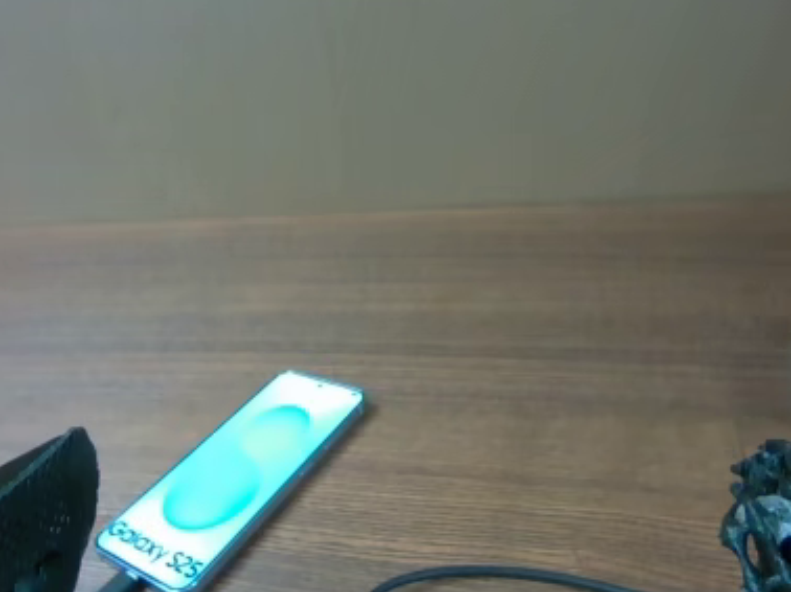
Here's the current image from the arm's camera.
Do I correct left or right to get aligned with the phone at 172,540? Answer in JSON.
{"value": "left"}

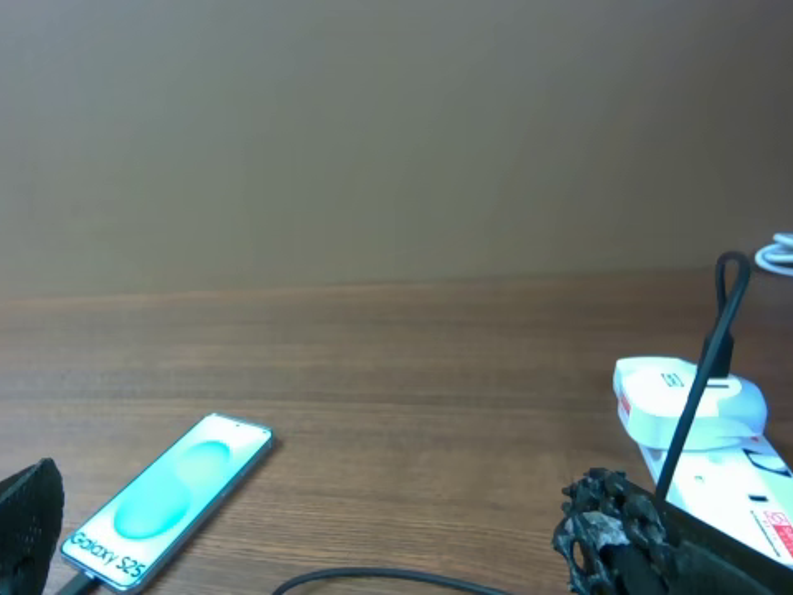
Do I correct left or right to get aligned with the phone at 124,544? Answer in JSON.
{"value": "left"}

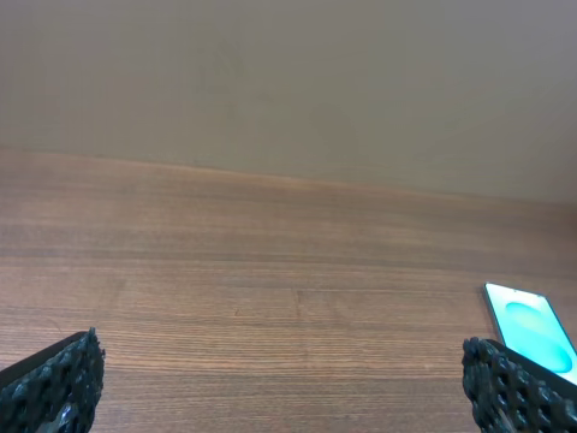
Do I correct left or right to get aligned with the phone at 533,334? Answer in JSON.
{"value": "right"}

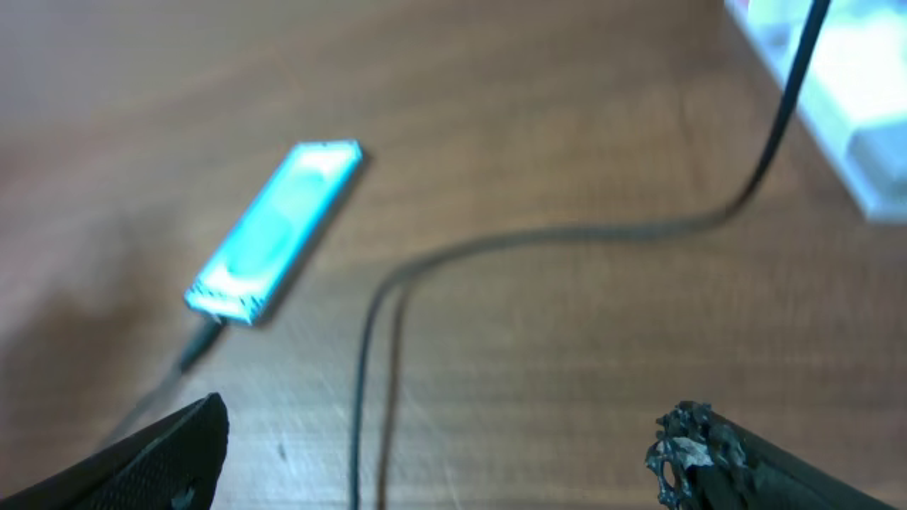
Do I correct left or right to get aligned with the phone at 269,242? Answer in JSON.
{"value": "left"}

